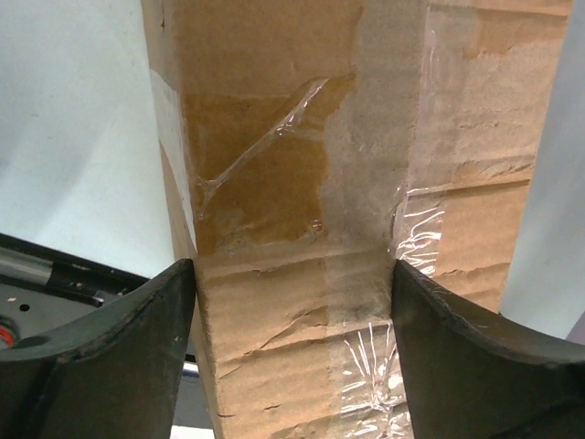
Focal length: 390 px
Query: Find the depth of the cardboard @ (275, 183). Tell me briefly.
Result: The cardboard @ (275, 183) sits about 4.4 inches away.
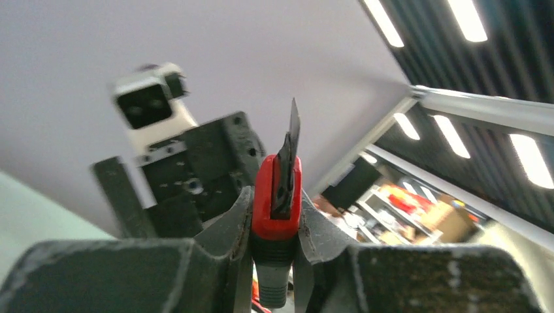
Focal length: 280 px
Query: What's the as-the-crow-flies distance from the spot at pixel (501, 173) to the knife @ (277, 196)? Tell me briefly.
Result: Approximately 156.3 inches.
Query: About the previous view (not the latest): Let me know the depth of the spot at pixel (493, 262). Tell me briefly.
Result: 6.5 inches, roughly.
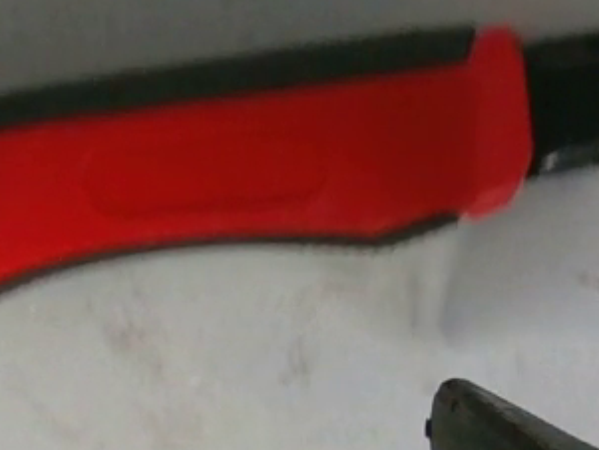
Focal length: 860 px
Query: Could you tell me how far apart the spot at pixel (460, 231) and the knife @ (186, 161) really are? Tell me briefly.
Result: 1.9 inches
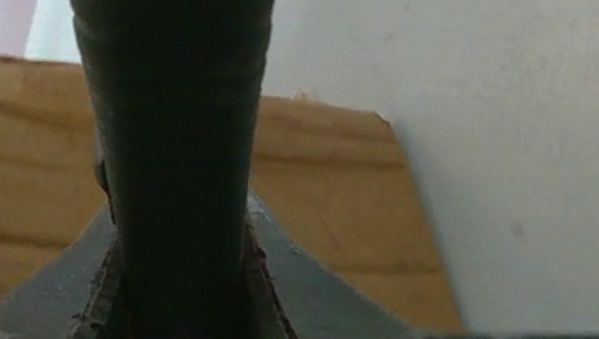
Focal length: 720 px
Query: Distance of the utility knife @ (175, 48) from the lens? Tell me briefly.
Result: Approximately 2.7 inches.
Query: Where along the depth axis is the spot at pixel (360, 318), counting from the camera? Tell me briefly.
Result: 3.3 inches from the camera.
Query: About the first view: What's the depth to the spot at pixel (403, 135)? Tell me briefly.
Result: 4.8 inches or so.
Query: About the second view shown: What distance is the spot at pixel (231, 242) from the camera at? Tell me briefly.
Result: Somewhere near 3.0 inches.
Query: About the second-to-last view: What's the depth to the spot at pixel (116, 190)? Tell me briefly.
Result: Close to 5.9 inches.
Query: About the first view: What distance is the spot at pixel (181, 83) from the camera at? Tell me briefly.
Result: Approximately 3.8 inches.
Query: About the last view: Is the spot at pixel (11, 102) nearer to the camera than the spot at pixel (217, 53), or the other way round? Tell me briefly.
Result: The spot at pixel (217, 53) is nearer.
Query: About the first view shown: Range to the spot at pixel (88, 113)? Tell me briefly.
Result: Looks like 10.5 inches.
